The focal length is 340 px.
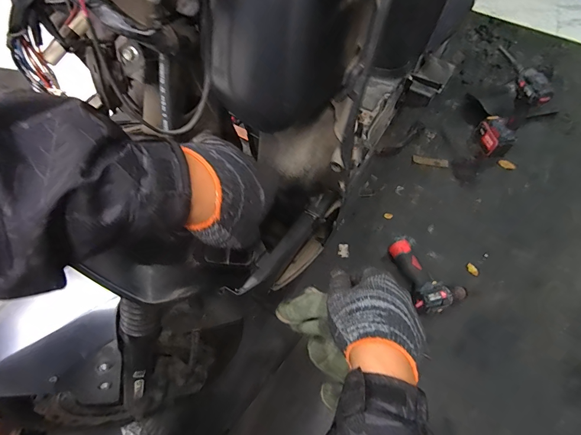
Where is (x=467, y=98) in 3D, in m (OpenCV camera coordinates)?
(0.652, -0.437, 1.250)

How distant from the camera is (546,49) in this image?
56.91 inches

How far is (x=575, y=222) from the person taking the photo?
102.3 centimetres

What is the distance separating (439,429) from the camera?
74.3 cm

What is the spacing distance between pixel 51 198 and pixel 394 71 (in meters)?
0.74

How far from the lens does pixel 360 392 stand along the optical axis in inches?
10.49

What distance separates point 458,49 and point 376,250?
1004 millimetres

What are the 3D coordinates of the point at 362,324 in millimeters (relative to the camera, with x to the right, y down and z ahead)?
(66, 98, 310)

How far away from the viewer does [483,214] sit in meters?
1.02

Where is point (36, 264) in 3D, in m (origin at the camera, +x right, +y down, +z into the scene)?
(-0.138, 0.026, 0.185)

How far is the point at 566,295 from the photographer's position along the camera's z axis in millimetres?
888

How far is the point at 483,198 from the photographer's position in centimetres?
104.5

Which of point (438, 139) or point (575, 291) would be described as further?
point (438, 139)

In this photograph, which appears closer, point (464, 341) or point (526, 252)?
point (464, 341)

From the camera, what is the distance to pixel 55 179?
0.18 metres

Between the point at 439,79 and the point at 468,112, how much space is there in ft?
1.77

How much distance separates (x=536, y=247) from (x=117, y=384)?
41.23 inches

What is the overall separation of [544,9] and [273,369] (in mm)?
2000

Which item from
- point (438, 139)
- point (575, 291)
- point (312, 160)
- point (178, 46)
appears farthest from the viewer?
point (438, 139)

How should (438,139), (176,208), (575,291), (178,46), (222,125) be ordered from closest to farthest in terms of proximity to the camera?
(176,208) < (178,46) < (222,125) < (575,291) < (438,139)

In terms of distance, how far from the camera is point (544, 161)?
1.16m

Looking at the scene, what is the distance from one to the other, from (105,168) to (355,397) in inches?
9.62
